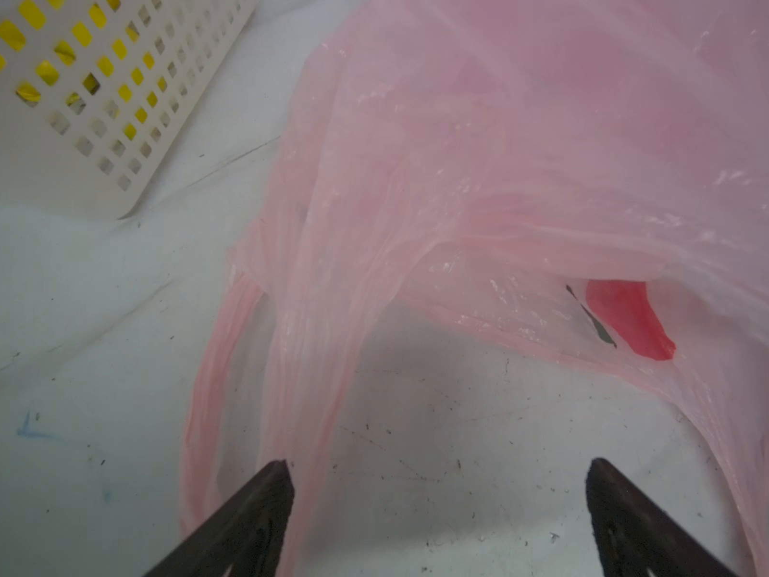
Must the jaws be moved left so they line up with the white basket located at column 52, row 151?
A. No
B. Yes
B.
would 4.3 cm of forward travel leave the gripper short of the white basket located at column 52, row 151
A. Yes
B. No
A.
